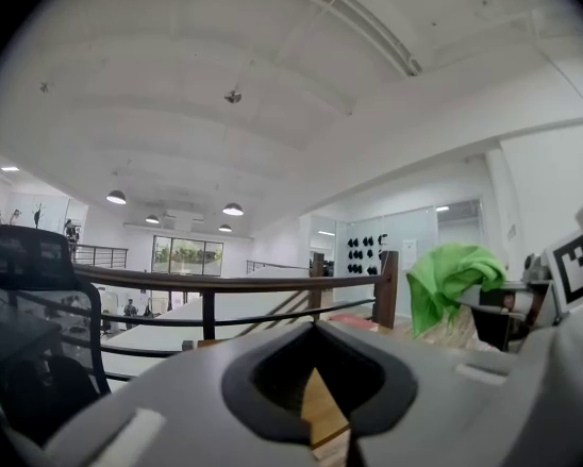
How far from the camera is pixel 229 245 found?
5.383 metres

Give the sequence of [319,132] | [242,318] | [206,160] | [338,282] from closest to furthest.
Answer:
[242,318] < [338,282] < [319,132] < [206,160]

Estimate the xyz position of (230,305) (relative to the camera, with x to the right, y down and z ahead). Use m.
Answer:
(-0.841, 0.960, 1.983)

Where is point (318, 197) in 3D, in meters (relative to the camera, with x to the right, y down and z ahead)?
(0.460, -0.629, 2.703)

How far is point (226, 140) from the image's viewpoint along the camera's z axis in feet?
10.026

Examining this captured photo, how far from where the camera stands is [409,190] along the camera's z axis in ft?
10.066

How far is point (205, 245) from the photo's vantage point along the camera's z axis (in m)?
5.556

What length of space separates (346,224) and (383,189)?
149.6 centimetres

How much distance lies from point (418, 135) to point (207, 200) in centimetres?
552.3

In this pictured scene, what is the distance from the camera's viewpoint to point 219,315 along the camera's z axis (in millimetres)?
1874

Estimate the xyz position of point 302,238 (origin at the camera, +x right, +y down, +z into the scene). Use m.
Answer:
(0.264, 0.125, 3.785)

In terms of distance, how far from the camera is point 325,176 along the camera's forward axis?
8.662 ft

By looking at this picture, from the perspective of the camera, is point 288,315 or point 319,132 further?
point 319,132

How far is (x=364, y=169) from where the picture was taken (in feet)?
6.214

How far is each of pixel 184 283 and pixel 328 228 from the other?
4029 millimetres

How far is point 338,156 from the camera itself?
2385 mm

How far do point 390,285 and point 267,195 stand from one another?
4328 millimetres

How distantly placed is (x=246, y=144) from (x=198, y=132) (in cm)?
101.1

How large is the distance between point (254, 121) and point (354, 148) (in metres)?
1.887

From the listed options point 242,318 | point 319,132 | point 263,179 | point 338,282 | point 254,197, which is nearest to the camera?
point 242,318

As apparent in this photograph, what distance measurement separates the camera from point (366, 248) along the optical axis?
389.6cm

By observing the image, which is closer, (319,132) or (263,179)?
(319,132)

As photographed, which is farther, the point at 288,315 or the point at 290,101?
the point at 290,101
